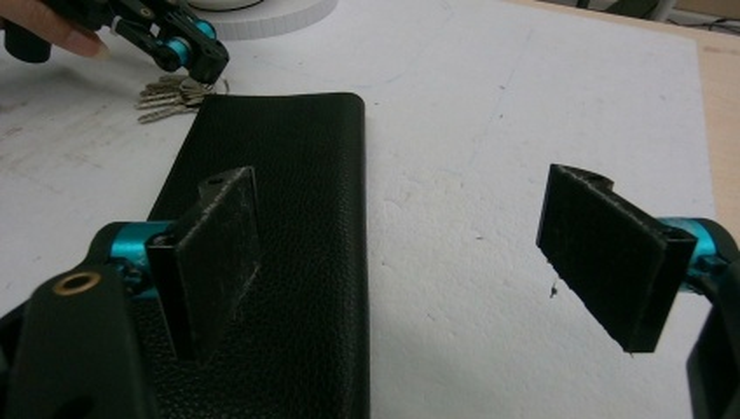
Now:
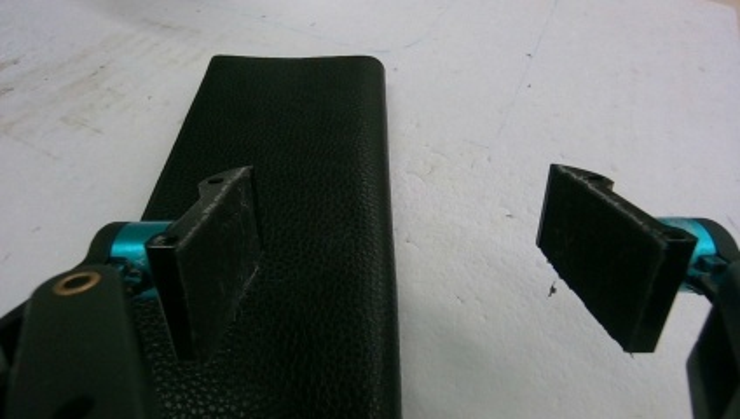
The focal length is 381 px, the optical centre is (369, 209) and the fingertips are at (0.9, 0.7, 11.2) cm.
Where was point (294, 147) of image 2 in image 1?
[277, 178]
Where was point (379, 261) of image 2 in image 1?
[352, 281]
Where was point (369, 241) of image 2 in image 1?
[343, 264]
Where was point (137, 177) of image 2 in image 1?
[132, 208]
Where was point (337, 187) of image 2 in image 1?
[316, 214]
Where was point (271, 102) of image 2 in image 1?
[257, 137]
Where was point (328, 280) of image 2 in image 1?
[304, 300]
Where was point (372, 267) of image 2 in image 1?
[346, 288]
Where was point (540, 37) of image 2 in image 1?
[512, 71]
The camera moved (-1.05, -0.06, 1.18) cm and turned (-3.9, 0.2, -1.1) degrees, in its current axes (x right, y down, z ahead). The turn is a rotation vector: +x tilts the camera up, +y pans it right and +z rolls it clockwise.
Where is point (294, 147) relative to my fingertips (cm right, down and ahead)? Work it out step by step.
Match in image 1: (277, 178)
Lens distortion: small
Corrected for the turn = (277, 178) rotated by (3.9, -0.2, 1.1) degrees = (276, 150)
Shift in x = 276 − 294 = -18 px
Pixels from centre = 276 − 369 = -93 px
Depth = (focal length × move right − pixels from centre × move ahead) ÷ shift = (381 × (-1.05) − (-93) × 1.18) ÷ (-18) = (-400.05 − (-109.74)) ÷ (-18) = -290.31 ÷ (-18) = 16.1 cm
Right of the camera = (x − centre x) × depth ÷ focal length = (294 − 369) × 16.1 ÷ 381 = -3.2 cm
Down from the camera = (y − centre y) × depth ÷ focal length = (147 − 209) × 16.1 ÷ 381 = -2.6 cm
From the fingertips = (right, down, depth) − fingertips = (-3.2, -2.6, 16.1) − (0.9, 0.7, 11.2) = (-4.1, -3.3, 4.9) cm
Would closing now pinch that exact spot? no
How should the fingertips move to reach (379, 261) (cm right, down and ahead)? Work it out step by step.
Match in image 1: (352, 281)
Lens distortion: small
Corrected for the turn = (352, 281) rotated by (3.9, -0.2, 1.1) degrees = (350, 254)
Shift in x = 350 − 379 = -29 px
Pixels from centre = 350 − 369 = -19 px
Depth = (focal length × move right − pixels from centre × move ahead) ÷ shift = (381 × (-1.05) − (-19) × 1.18) ÷ (-29) = (-400.05 − (-22.42)) ÷ (-29) = -377.63 ÷ (-29) = 13.0 cm
Right of the camera = (x − centre x) × depth ÷ focal length = (379 − 369) × 13.0 ÷ 381 = 0.3 cm
Down from the camera = (y − centre y) × depth ÷ focal length = (261 − 209) × 13.0 ÷ 381 = 1.8 cm
From the fingertips = (right, down, depth) − fingertips = (0.3, 1.8, 13.0) − (0.9, 0.7, 11.2) = (-0.6, 1.1, 1.8) cm
Would closing now pinch that exact spot? maybe
